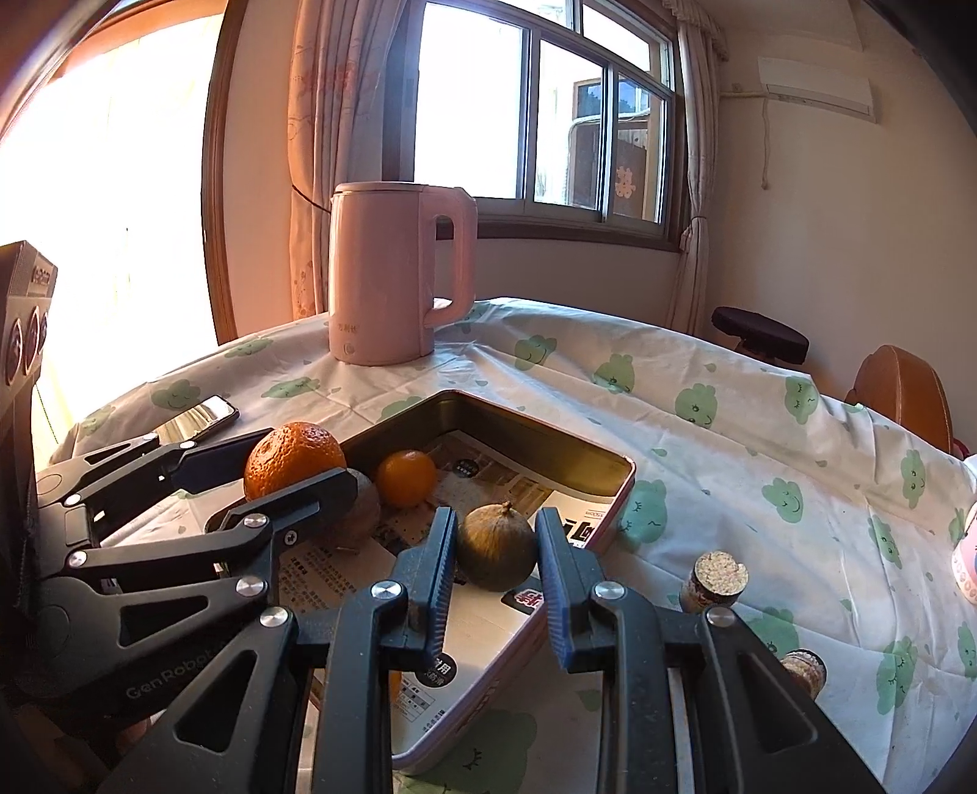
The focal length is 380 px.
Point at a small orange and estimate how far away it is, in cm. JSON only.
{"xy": [406, 478], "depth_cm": 21.6}
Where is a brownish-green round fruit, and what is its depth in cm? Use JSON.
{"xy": [496, 545], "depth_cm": 10.4}
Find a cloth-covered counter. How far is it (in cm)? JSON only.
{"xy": [733, 440], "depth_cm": 30.6}
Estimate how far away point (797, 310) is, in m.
1.643
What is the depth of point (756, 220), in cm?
164.6
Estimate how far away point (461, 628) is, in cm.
15.9
